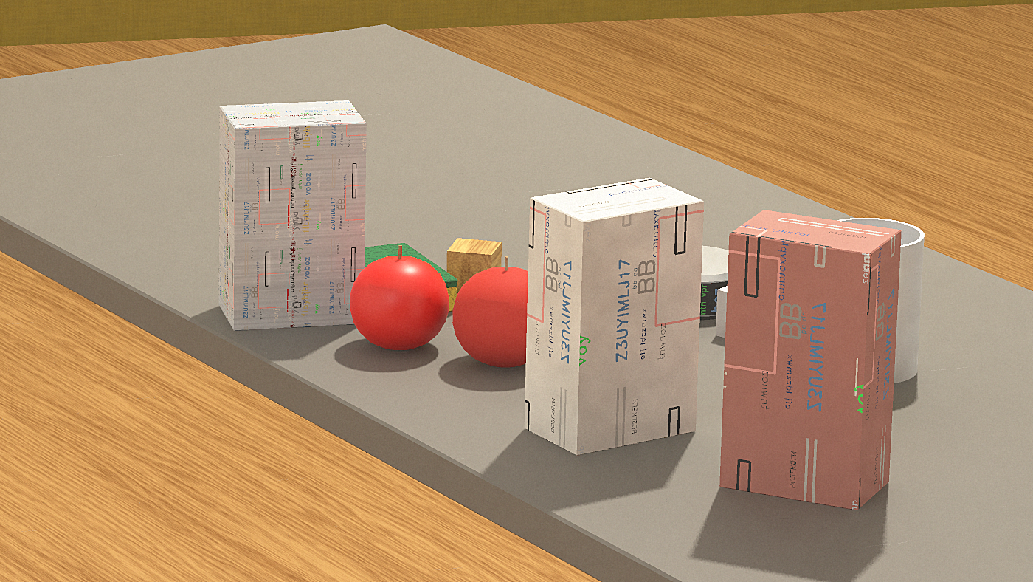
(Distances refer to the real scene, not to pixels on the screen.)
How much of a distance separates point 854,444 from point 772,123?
11.359 ft

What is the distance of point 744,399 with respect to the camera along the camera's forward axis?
123.97 inches

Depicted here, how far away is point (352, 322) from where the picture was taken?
3491mm

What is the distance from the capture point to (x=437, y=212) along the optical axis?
12.379 feet

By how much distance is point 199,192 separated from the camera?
3.81 metres

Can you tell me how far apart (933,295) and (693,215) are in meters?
0.42

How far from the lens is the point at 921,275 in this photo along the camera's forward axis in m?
3.39

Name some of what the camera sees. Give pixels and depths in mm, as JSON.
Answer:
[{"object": "box", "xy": [613, 315], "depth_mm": 3213}]

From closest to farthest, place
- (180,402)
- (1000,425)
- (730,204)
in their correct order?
(1000,425), (730,204), (180,402)

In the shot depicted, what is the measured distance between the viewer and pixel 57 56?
6.83 m

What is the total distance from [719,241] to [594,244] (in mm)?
540

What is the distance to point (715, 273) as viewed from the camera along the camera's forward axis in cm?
351.6

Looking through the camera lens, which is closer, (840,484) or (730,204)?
(840,484)

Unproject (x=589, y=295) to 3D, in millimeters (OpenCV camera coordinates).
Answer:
(49, 3, 3196)

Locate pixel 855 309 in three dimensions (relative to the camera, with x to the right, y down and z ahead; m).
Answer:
(0.223, 0.012, 3.098)

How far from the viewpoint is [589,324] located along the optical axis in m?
3.20

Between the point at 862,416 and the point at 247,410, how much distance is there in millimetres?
2305

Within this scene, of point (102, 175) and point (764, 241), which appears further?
point (102, 175)
